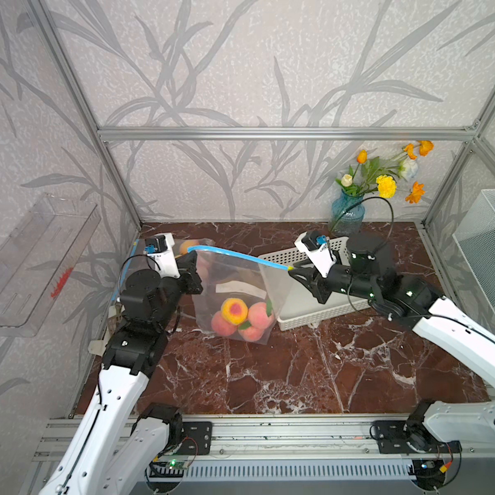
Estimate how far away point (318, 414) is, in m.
0.793
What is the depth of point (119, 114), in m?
0.931
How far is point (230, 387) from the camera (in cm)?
83.6
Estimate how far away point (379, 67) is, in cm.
84.0
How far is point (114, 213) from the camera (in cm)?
111.2
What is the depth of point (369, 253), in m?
0.500
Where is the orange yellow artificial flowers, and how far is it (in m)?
(380, 177), 0.946 m
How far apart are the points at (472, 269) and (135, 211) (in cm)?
117.0
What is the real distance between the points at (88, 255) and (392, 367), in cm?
97.7
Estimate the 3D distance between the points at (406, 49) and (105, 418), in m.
1.050
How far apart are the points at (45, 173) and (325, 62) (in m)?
0.794
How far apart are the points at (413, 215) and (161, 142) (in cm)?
101.1
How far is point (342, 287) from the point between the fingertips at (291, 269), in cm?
14.1
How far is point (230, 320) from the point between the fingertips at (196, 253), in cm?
22.8
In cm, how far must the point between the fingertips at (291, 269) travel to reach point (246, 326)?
27.1
